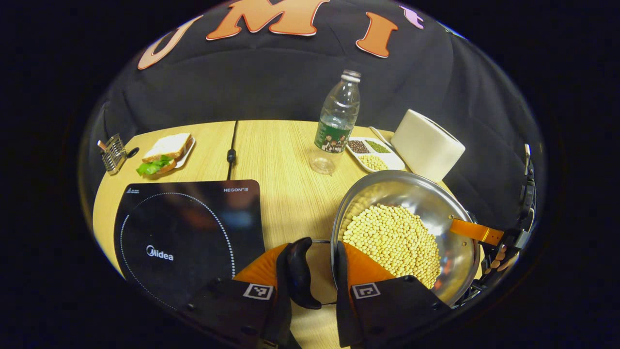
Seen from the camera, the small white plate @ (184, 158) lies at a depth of 26.3 centimeters.
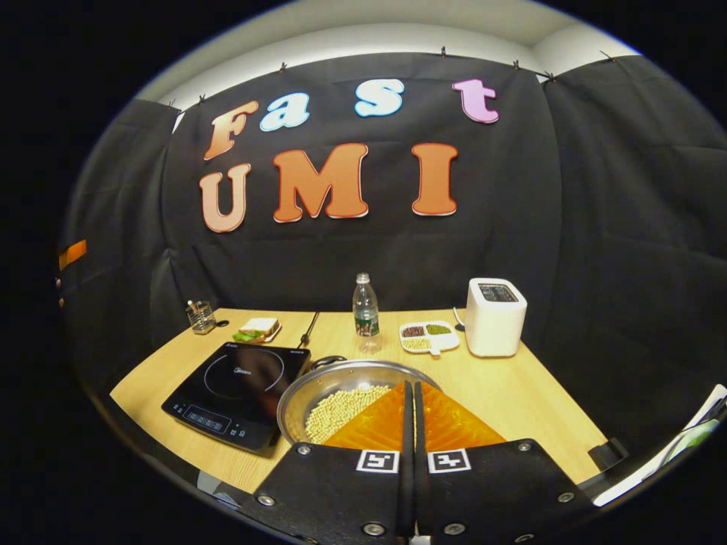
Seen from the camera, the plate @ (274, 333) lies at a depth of 67.9 centimeters.
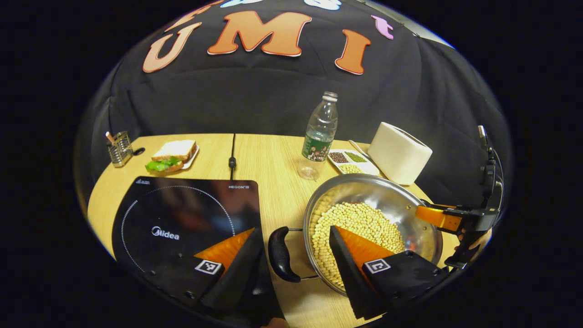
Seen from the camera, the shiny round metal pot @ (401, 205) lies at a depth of 25.0 centimeters.
